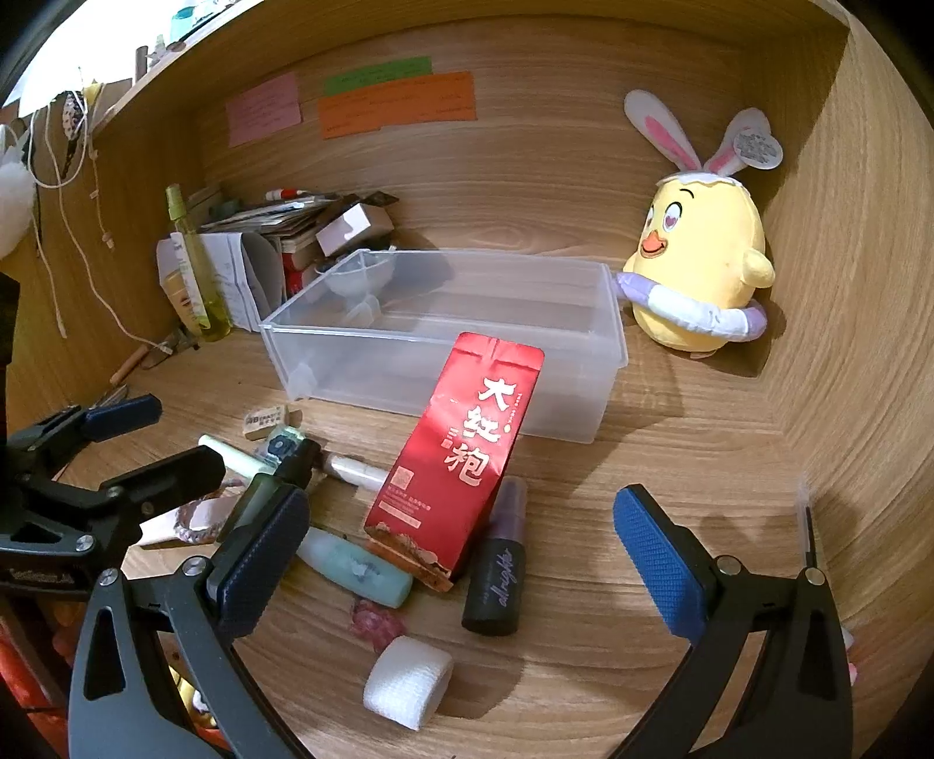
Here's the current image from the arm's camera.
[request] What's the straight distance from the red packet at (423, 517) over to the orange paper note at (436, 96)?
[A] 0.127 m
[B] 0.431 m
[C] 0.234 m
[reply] [B] 0.431 m
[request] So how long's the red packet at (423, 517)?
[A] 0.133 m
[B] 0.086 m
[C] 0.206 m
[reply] [A] 0.133 m
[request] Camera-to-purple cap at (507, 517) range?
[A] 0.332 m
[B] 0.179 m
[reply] [B] 0.179 m
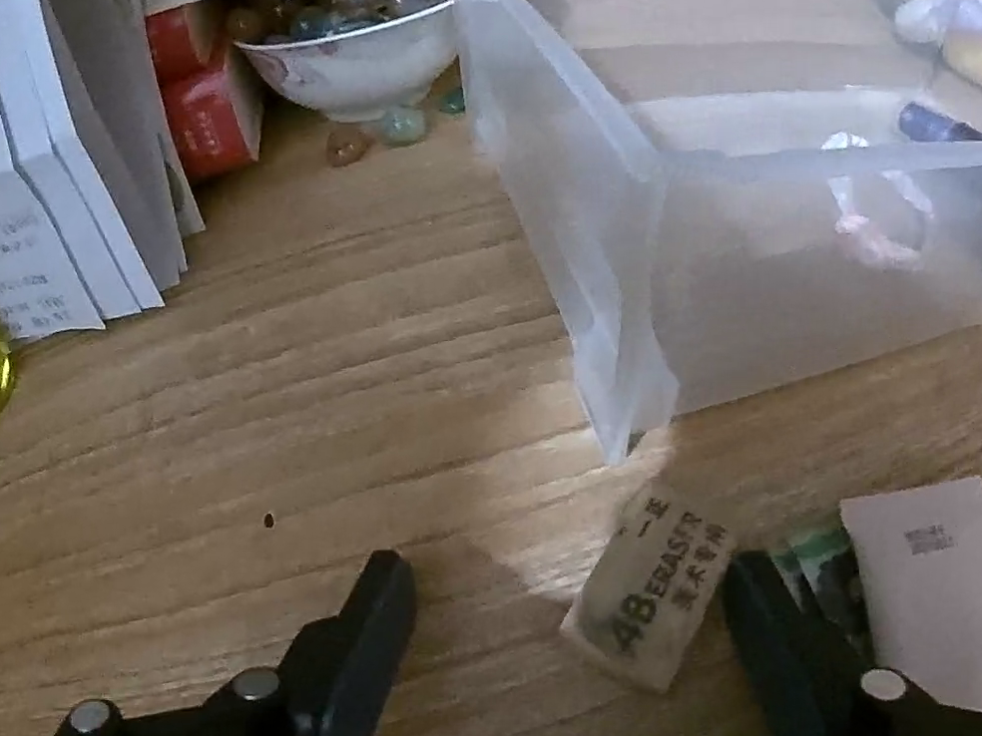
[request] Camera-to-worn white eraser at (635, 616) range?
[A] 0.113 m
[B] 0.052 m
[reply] [A] 0.113 m
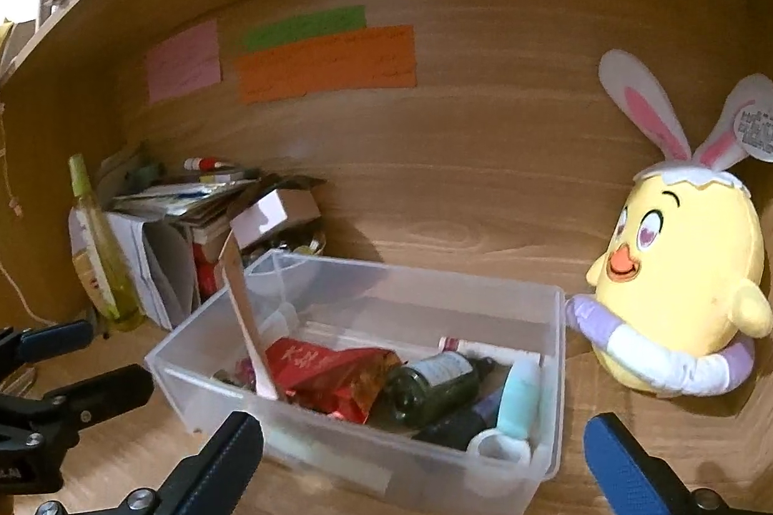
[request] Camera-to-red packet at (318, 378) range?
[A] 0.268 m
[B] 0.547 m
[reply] [A] 0.268 m
